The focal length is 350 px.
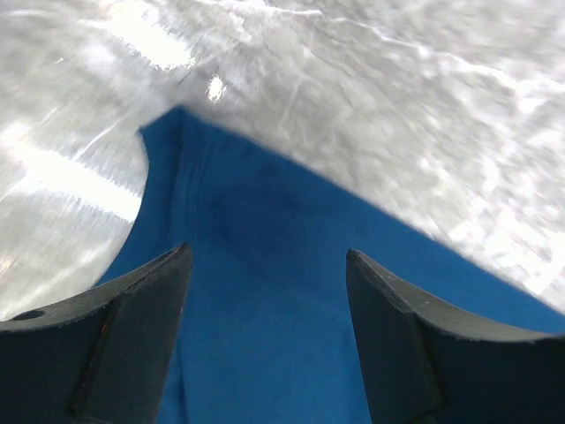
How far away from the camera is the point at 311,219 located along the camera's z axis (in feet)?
0.762

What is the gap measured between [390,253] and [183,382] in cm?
17.8

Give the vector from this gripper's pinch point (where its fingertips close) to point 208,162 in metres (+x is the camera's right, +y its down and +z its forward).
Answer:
(-0.037, -0.048, 0.054)

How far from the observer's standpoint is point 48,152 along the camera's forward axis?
0.180 m

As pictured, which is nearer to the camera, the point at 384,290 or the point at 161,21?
the point at 384,290

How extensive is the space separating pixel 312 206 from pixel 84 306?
0.165m

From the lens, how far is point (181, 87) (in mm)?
186

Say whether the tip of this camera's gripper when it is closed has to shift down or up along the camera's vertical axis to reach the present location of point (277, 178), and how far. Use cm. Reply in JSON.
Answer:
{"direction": "up", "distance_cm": 4.0}

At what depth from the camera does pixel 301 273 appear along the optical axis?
243 mm

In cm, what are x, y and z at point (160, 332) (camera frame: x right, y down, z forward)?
(-4.0, 3.9, 11.5)

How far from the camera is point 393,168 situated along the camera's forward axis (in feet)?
0.779

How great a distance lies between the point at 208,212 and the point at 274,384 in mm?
151

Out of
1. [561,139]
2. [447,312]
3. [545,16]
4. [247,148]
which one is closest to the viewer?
[447,312]

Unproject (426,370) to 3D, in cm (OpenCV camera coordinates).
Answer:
(2.9, 3.1, 6.8)

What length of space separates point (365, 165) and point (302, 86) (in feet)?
0.222

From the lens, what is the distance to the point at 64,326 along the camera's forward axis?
2.57 inches

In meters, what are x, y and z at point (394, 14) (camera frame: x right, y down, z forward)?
(0.067, -0.118, 0.203)

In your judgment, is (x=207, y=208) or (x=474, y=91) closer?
(x=207, y=208)

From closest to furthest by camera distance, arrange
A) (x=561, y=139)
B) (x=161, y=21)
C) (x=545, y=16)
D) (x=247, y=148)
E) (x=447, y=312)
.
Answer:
(x=447, y=312), (x=161, y=21), (x=247, y=148), (x=545, y=16), (x=561, y=139)

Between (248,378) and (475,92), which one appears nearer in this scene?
(475,92)

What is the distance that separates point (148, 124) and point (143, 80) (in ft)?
0.073

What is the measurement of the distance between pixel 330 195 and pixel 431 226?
3.56 inches

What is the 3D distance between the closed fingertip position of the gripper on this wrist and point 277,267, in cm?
9.0

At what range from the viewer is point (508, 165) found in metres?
0.263

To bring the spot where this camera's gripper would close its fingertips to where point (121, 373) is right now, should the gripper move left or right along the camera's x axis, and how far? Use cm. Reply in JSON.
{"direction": "left", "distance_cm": 3.5}

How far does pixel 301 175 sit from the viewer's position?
0.221 metres

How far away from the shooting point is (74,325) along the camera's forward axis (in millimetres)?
68
